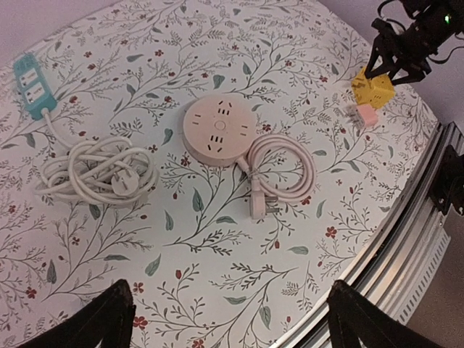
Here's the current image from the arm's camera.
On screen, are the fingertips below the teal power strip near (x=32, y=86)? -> Yes.
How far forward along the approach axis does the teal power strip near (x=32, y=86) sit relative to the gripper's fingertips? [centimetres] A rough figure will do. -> The teal power strip near (x=32, y=86): 27 centimetres.
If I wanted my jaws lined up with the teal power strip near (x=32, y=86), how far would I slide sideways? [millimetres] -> 332 millimetres to the left.
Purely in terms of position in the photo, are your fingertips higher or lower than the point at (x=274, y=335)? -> In the photo, the fingertips appear higher than the point at (x=274, y=335).
